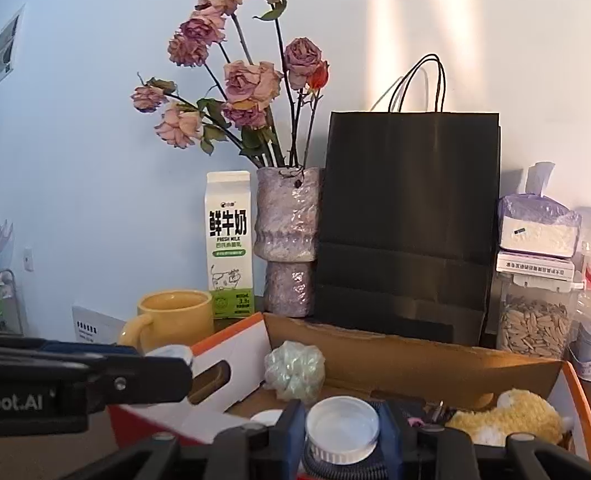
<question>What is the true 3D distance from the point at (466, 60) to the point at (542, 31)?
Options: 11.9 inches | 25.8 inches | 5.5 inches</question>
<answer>5.5 inches</answer>
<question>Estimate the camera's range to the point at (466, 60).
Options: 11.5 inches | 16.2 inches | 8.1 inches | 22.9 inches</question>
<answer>22.9 inches</answer>
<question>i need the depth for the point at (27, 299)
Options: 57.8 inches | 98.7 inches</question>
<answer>57.8 inches</answer>
